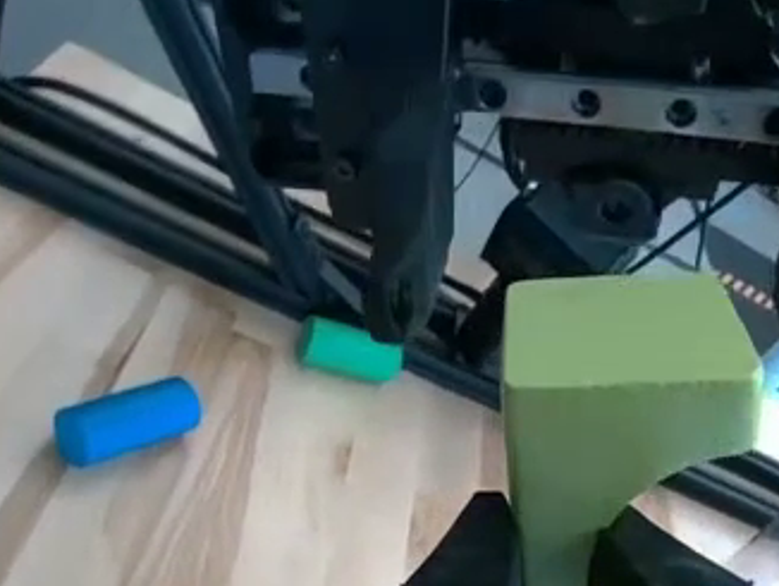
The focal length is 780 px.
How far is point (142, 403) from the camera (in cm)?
37.5
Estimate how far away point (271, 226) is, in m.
0.459
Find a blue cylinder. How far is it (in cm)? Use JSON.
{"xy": [144, 414], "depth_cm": 37.3}
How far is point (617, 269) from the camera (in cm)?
47.3
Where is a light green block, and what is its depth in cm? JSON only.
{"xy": [634, 393], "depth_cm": 8.7}
